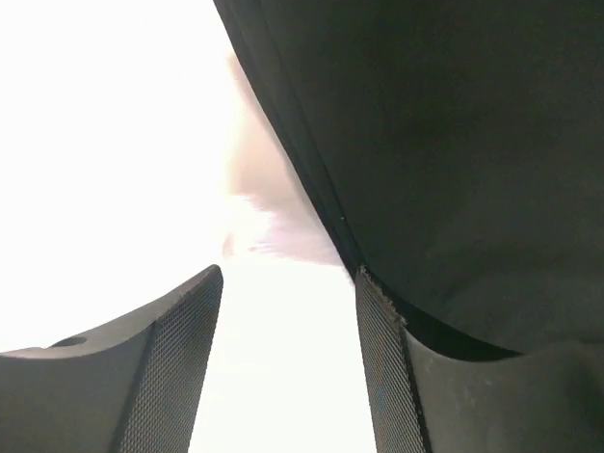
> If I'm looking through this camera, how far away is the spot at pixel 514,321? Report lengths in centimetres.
17.2 cm
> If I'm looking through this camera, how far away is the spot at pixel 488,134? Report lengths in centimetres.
12.7 cm
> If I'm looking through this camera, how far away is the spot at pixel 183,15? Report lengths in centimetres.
10.7 cm
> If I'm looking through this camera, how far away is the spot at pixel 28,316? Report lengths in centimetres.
17.2 cm
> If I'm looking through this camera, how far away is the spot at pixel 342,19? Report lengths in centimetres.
10.8 cm
